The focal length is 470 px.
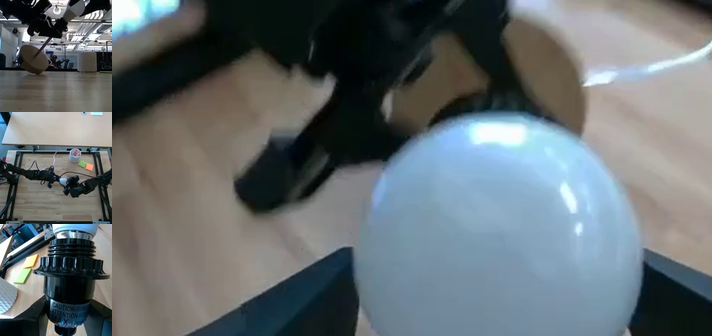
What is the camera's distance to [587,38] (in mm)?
475

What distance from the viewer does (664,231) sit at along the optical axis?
0.326 m

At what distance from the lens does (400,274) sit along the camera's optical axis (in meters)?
0.088

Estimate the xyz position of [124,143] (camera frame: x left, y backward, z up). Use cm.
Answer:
(29.5, -50.6, 2.5)

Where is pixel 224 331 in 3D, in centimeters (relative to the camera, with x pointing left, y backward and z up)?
(2.6, -6.7, -2.3)

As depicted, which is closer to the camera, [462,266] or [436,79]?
[462,266]

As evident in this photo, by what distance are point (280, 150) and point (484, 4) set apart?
101mm

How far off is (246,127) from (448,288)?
1.441ft

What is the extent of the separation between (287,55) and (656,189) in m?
0.312

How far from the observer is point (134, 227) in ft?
1.414

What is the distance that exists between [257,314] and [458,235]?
1.42 inches

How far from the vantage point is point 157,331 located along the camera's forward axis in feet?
1.177

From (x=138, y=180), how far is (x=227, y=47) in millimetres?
181

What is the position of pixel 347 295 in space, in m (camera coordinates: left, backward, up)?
(0.013, -0.096, -0.026)

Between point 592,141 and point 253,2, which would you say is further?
point 592,141

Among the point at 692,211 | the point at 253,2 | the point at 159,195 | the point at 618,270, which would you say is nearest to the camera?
the point at 618,270

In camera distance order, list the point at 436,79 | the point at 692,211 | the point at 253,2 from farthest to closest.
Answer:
1. the point at 692,211
2. the point at 436,79
3. the point at 253,2

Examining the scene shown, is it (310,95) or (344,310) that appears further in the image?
(310,95)

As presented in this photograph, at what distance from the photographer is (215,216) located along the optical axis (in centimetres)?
41.9

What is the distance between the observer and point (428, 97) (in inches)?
10.67

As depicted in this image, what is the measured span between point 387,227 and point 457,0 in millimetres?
125

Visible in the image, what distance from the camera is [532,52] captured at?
26.6 cm

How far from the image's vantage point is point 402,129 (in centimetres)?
20.0
